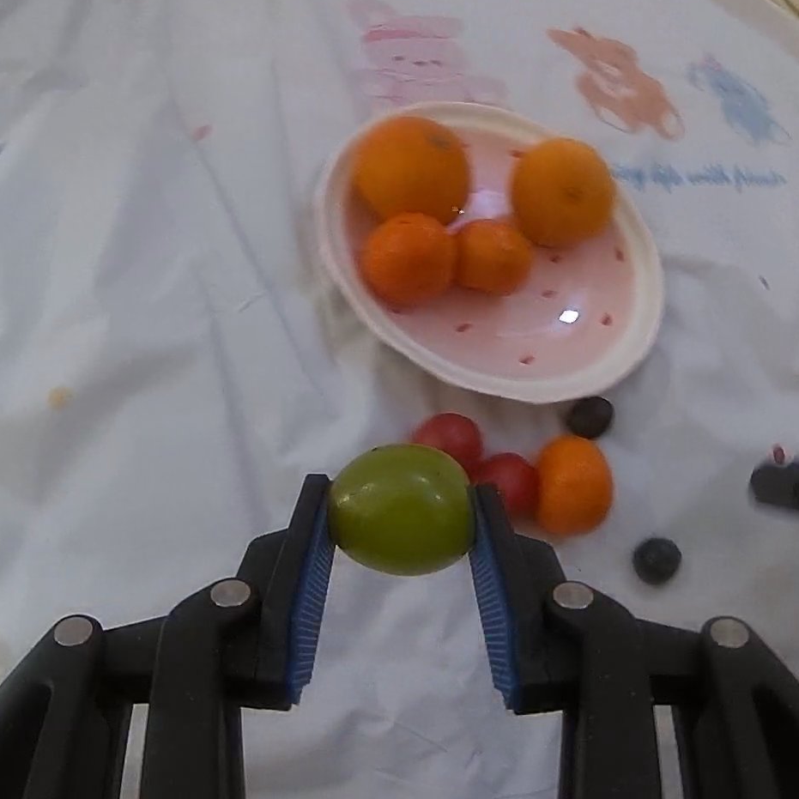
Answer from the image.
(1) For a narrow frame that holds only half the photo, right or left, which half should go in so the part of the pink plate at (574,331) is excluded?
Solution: left
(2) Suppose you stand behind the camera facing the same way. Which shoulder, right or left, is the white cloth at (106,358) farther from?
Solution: right
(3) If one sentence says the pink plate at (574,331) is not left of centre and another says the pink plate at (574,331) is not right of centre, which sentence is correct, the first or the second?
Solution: the first
